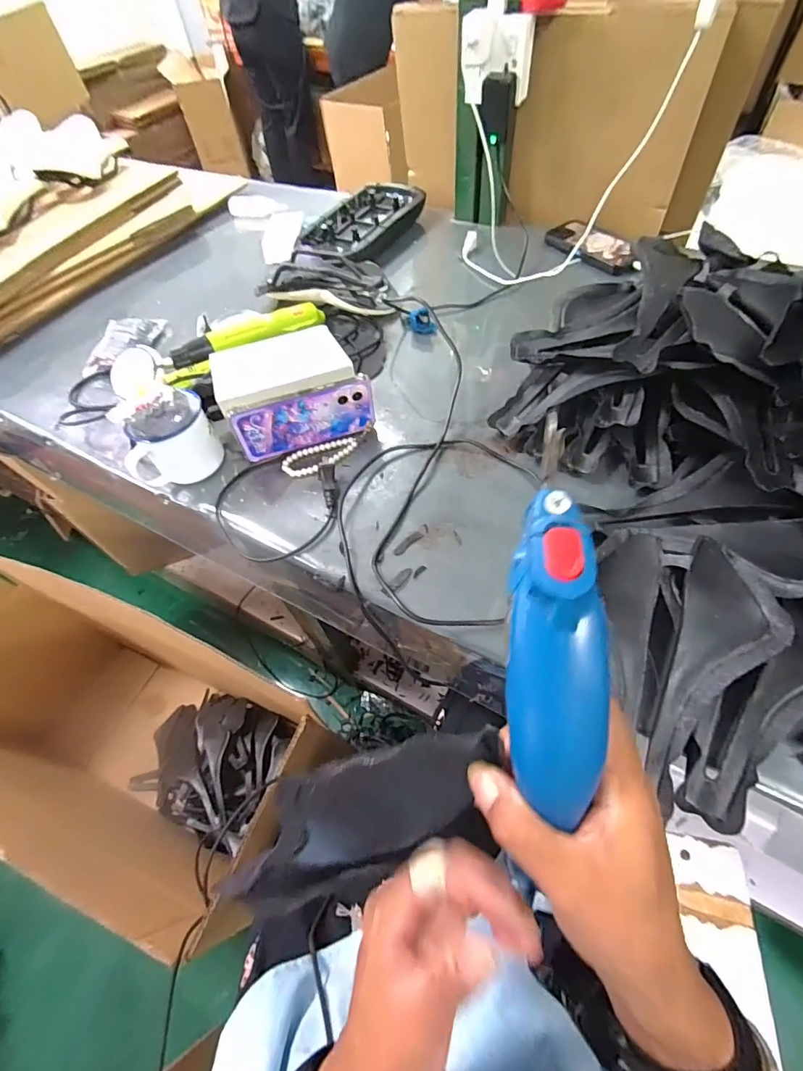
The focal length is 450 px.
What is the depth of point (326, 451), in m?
0.554
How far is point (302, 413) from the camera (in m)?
0.529
